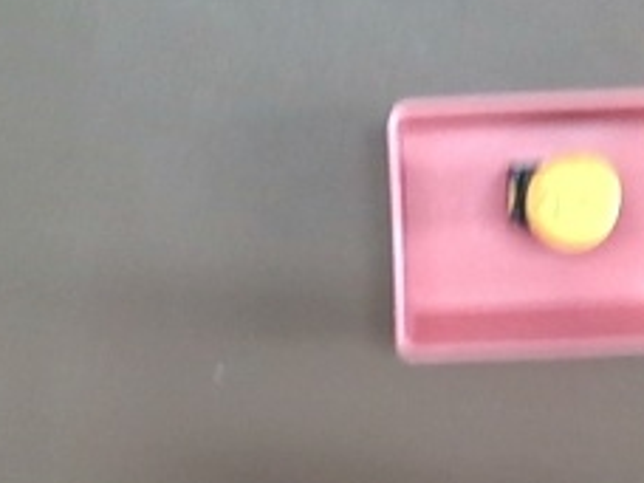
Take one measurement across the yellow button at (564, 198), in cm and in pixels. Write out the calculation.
Physical size ~ 3.9 cm
Opposite edges: (564, 156), (564, 252)
Size in pixels = 252 - 156 = 96 px
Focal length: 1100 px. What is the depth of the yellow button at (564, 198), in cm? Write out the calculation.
Distance from the camera = focal length * physical size / size in pixels = 1100 * 3.9 / 96 = 44.7 cm
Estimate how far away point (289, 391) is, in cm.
55.3
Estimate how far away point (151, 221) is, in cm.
53.8
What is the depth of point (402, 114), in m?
0.469
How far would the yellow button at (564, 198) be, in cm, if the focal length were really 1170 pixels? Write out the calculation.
Distance from the camera = focal length * physical size / size in pixels = 1170 * 3.9 / 96 = 47.5 cm
